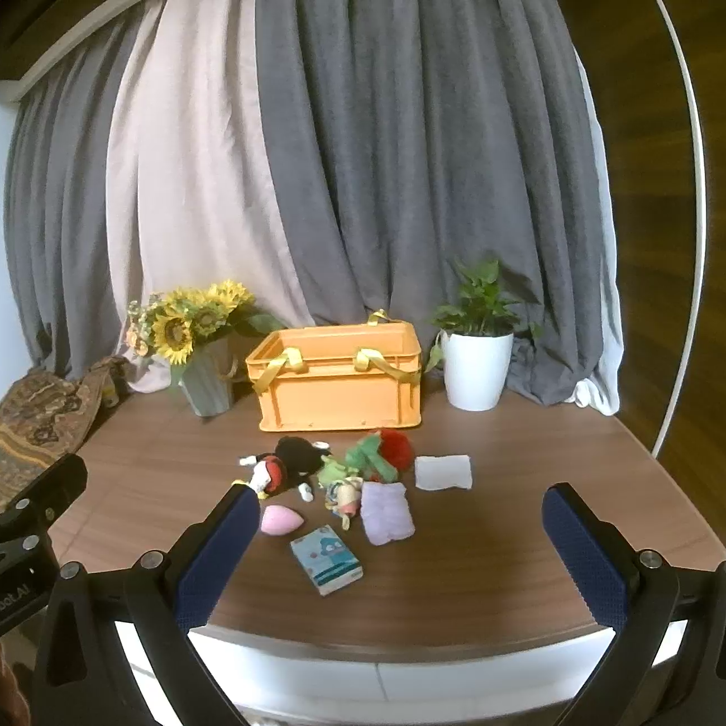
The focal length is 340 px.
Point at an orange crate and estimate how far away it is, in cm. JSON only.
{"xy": [339, 380], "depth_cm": 55.0}
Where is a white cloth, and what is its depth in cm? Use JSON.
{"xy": [444, 472], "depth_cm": 48.0}
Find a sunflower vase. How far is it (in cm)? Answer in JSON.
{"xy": [199, 358], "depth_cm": 56.8}
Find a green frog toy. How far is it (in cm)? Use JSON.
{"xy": [333, 472], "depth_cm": 44.8}
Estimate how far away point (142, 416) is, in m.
0.631
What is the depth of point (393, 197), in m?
0.633
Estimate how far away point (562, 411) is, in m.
0.632
